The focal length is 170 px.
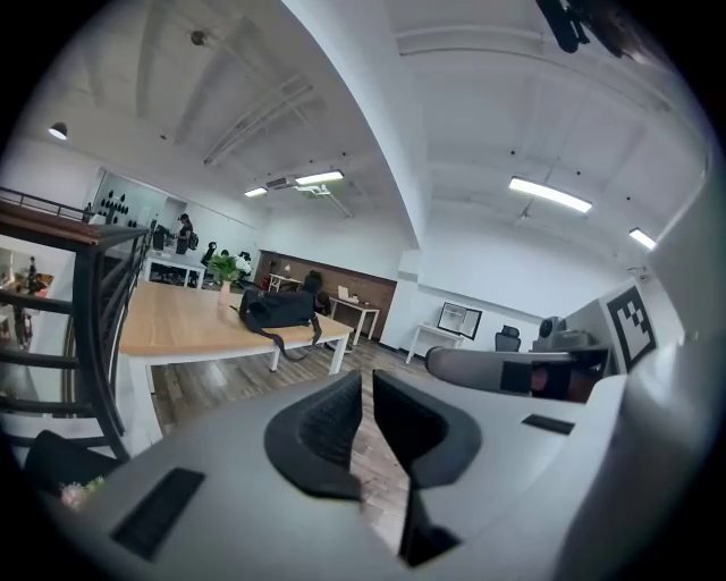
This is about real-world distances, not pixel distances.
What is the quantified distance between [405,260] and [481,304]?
167.4 centimetres

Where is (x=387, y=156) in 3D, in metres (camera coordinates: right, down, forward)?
(0.199, -1.106, 1.205)

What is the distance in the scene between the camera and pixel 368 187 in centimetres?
349.4

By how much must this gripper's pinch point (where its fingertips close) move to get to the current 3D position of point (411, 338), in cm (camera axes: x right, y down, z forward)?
(93.1, 92.3, 311.9)

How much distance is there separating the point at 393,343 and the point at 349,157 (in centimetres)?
373.7

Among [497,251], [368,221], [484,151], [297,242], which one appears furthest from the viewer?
[297,242]

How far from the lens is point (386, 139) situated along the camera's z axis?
1116 millimetres

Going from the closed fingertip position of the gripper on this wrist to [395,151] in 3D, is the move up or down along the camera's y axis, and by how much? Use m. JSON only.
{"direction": "up", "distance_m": 1.310}

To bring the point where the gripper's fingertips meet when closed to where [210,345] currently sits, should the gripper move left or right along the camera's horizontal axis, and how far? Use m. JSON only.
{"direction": "left", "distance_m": 0.485}

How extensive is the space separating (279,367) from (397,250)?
3076mm

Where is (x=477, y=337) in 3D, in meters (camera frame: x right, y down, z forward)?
(2.088, 0.893, 2.757)

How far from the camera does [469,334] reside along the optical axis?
232.8cm

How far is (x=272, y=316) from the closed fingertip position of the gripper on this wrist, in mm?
780

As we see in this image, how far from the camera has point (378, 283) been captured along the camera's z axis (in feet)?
12.401

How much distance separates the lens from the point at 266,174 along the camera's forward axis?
12.714 feet

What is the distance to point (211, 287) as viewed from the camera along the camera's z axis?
349.6cm

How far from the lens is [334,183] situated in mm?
3478

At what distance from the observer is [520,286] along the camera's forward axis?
249.9 centimetres

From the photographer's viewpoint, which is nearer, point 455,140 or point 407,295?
point 455,140

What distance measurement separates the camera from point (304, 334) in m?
0.826

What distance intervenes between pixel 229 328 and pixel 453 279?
3.346m

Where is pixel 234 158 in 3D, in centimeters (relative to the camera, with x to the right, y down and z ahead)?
(-346.1, -351.7, 326.2)

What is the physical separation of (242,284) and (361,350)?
14.971 feet

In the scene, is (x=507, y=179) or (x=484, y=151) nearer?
(x=484, y=151)

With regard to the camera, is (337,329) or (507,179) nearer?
(337,329)

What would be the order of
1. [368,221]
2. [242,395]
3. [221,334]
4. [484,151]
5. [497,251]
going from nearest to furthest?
1. [221,334]
2. [242,395]
3. [484,151]
4. [497,251]
5. [368,221]

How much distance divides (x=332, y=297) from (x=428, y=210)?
99.39 inches
